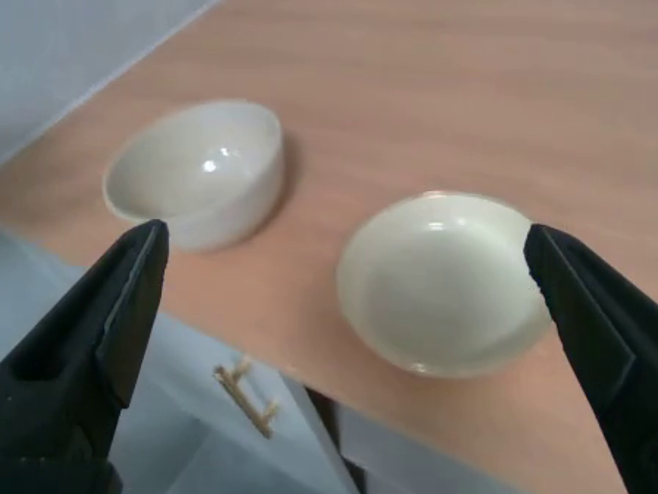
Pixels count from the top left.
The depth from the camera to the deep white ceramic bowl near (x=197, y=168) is 0.46 m.
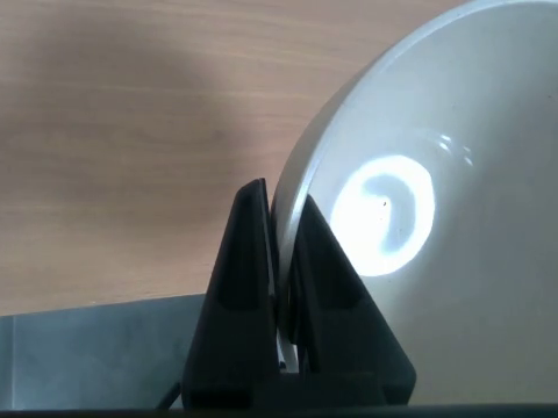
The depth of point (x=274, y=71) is 0.34 m.
